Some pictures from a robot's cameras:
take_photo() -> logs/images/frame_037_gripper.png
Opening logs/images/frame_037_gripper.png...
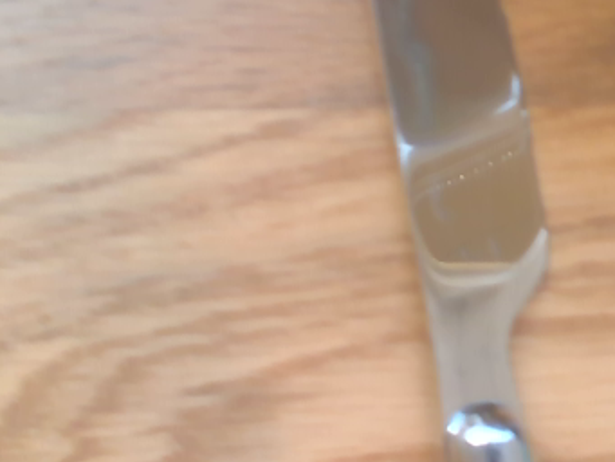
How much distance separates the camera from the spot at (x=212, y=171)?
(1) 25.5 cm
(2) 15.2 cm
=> (2) 15.2 cm
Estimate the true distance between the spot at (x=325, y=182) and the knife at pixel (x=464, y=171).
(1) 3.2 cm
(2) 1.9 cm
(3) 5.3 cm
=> (2) 1.9 cm
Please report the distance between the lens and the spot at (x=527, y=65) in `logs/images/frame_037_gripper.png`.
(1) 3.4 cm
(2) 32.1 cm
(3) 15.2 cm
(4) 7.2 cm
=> (3) 15.2 cm
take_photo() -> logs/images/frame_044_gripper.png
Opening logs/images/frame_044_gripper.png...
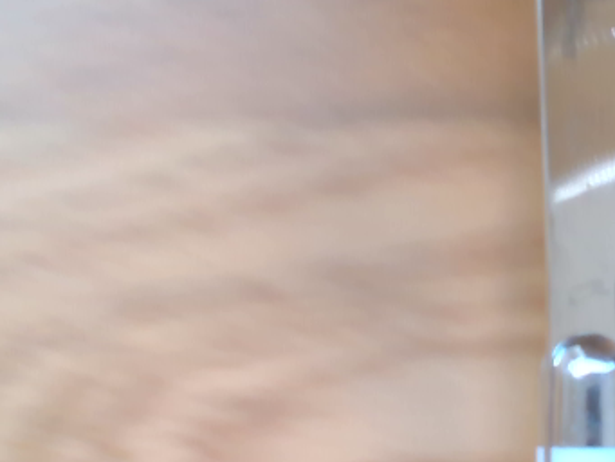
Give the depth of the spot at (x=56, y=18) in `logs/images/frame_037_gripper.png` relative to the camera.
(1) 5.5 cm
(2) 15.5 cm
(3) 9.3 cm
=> (2) 15.5 cm
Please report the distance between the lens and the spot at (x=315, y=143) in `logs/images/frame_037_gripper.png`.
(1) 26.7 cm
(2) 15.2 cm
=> (2) 15.2 cm
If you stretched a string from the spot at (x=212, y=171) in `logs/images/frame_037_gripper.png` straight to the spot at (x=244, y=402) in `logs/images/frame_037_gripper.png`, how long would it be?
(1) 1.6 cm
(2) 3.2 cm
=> (2) 3.2 cm
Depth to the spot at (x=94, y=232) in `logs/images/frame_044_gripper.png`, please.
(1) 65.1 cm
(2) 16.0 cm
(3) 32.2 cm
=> (2) 16.0 cm
